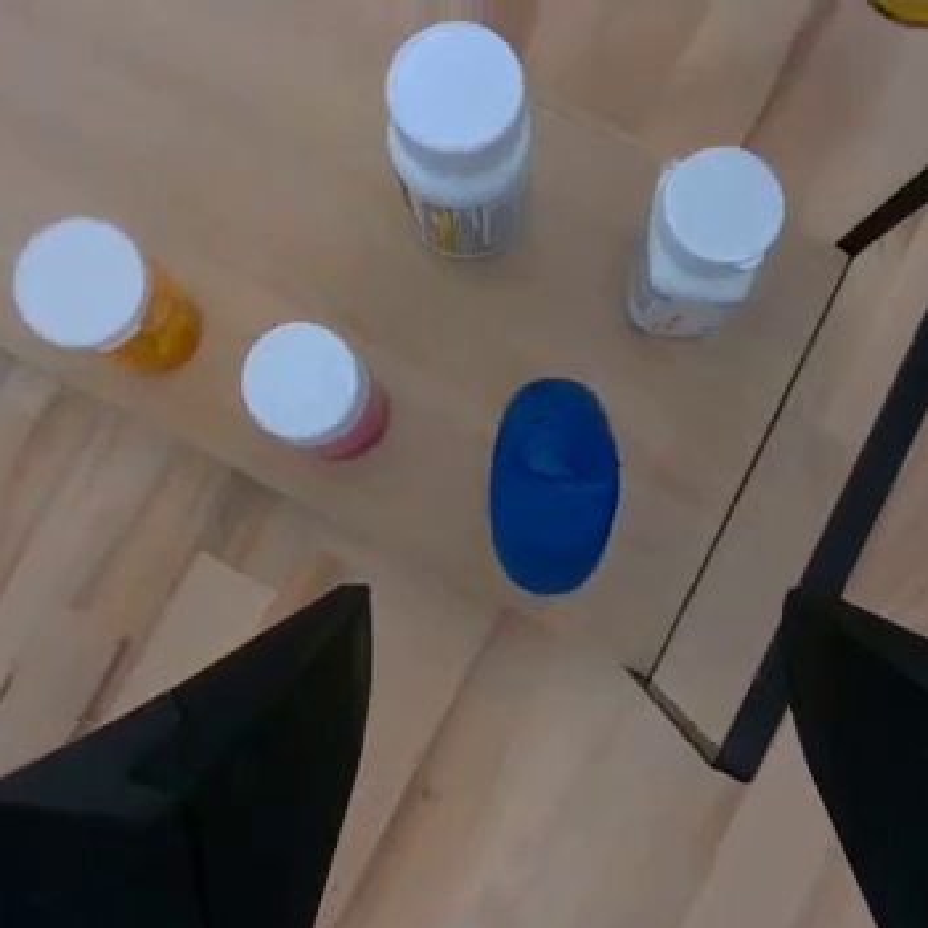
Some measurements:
Looking through the camera, which side of the white-capped bottle seen at (714, 221) does the white cap seen at (78, 279) not sit on, left or right? Format: JSON
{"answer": "right"}

If I put my fingers on the right side of the white-capped bottle seen at (714, 221), from the camera's view, are they between the white-capped bottle seen at (714, 221) and the white cap seen at (78, 279)? Format: JSON
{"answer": "no"}

